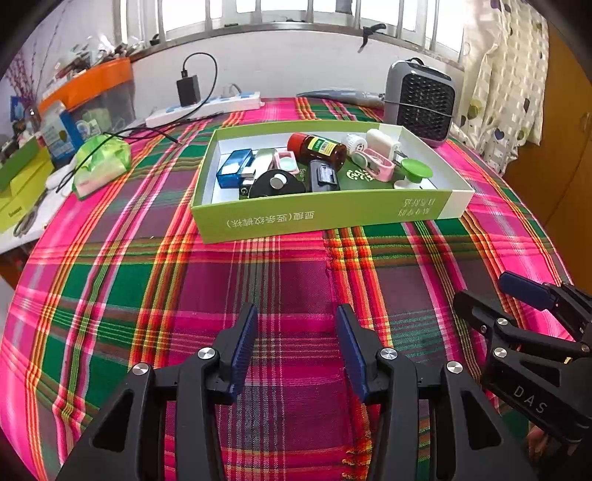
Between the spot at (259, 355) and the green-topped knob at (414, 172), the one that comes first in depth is the spot at (259, 355).
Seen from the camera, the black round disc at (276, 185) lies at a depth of 6.3 in.
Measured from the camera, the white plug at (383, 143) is 8.4 in away.
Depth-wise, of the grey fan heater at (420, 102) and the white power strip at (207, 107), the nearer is the grey fan heater.
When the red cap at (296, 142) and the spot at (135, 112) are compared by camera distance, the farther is the spot at (135, 112).
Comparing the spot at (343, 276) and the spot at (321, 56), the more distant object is the spot at (321, 56).
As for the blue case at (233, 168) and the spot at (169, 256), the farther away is the blue case at (233, 168).
